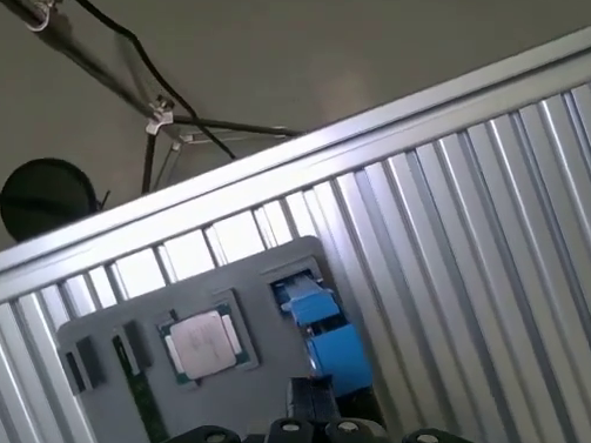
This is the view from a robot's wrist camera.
> Width of the small square processor chip please. (Unit: m) Leave out the unit.
0.050
